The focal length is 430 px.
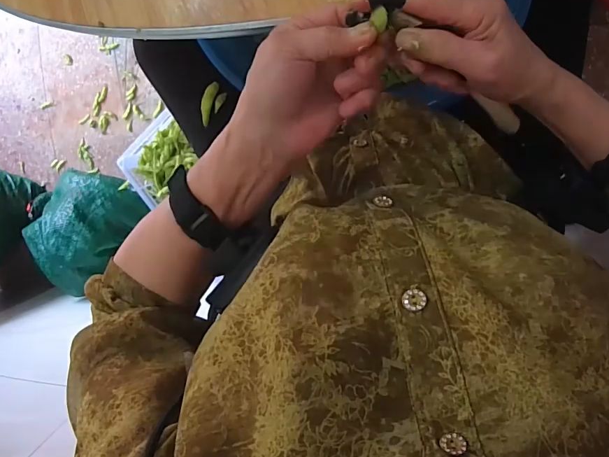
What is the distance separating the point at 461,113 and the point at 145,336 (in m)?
0.383

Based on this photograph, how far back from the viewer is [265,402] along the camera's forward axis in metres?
0.185

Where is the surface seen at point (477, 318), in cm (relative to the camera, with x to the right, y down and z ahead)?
(8.0, 4.3, 18.6)

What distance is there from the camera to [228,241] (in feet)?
0.958

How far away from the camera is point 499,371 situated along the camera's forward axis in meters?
0.169

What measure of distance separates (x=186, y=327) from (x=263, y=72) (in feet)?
0.615

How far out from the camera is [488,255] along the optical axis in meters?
0.215

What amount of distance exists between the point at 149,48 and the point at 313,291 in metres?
0.443

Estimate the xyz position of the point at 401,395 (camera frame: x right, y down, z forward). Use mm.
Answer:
(45, 80, 190)

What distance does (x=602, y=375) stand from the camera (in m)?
0.149

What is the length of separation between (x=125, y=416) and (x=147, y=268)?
12.0cm

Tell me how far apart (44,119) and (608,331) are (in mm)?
1477

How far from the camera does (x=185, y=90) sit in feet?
1.684

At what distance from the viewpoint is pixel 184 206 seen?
11.55 inches

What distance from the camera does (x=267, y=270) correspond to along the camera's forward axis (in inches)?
9.25

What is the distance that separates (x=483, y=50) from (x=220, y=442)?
26.2 centimetres

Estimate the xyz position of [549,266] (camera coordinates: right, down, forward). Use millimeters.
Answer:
(125, 22, 196)

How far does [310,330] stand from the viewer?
0.658ft
